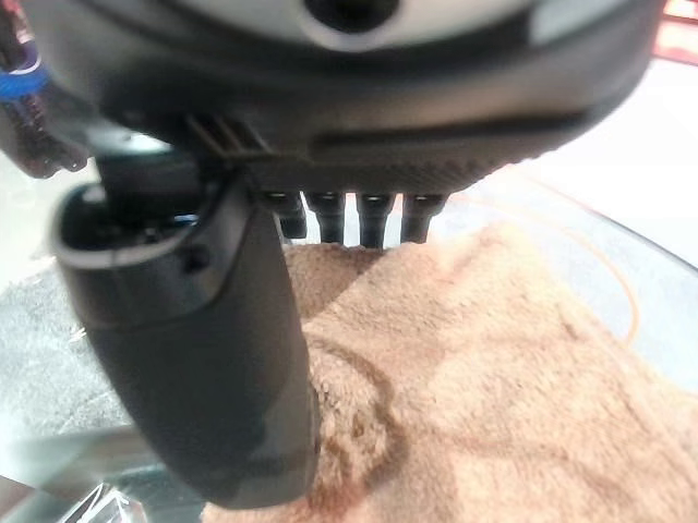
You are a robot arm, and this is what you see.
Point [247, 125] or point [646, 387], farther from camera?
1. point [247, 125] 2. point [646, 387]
2
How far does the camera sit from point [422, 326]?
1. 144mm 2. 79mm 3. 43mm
1
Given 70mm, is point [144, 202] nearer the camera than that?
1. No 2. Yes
2
